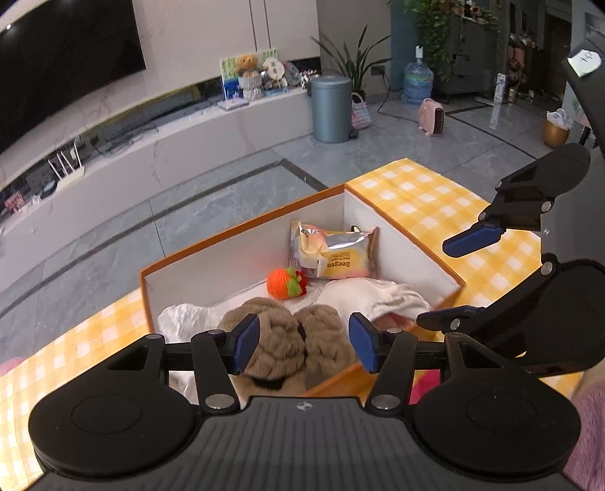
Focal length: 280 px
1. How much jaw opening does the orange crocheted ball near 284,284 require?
About 5.4 centimeters, judging by the image.
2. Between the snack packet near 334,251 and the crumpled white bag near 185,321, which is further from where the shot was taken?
The snack packet is the farther one.
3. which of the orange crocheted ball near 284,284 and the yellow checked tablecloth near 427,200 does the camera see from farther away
the yellow checked tablecloth
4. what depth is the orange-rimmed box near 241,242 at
Estimated at 34.3 centimeters.
